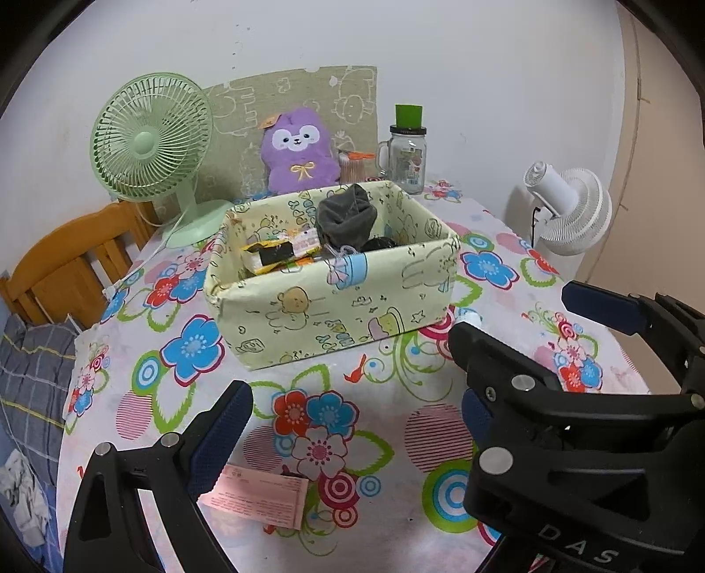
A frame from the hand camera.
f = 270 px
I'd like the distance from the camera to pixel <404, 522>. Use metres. 0.139
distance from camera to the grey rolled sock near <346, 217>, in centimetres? 25.4
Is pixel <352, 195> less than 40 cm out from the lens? Yes.
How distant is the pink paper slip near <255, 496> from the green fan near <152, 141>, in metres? 0.441
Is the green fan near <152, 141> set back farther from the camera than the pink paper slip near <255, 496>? Yes.
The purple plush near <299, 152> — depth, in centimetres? 43.2
